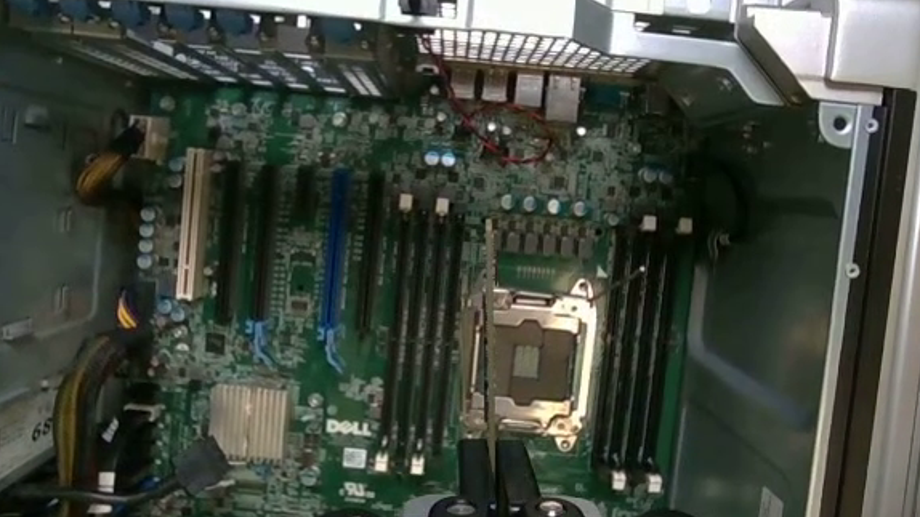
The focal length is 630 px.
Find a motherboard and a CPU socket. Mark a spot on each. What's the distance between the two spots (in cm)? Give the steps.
Motherboard: pixel (388, 280), depth ~ 36.9 cm
CPU socket: pixel (540, 343), depth ~ 36.8 cm
Difference in the image plane ~ 9.6 cm
Depth difference = 36.9 - 36.8 = 0.1 cm
Total distance = sqrt(difference in the image plane**2 + depth difference**2) = sqrt(9.6**2 + 0.1**2) = 9.6 cm
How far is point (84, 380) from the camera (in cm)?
28.8
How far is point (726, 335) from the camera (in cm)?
32.6
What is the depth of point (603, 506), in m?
0.37
